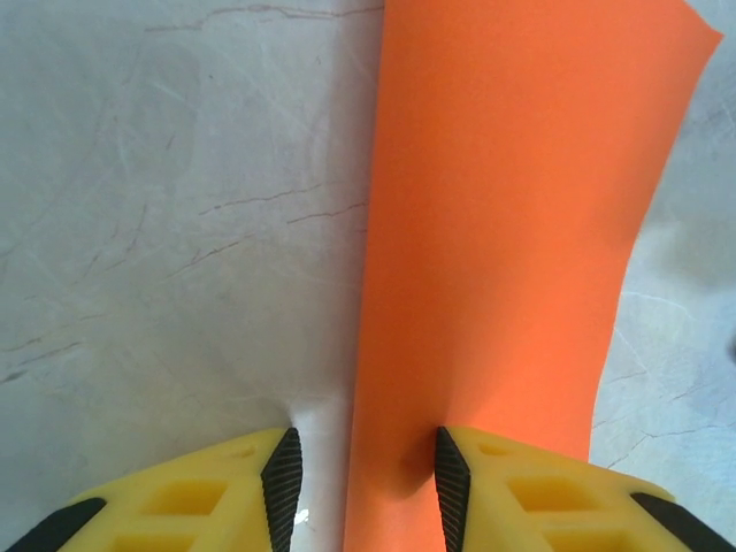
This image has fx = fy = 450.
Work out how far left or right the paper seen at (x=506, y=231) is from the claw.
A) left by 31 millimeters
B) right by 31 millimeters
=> B
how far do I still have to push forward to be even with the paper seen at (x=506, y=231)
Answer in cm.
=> 2.4 centimeters
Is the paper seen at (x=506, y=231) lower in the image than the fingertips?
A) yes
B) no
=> B
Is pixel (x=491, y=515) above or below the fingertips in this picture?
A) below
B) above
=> A
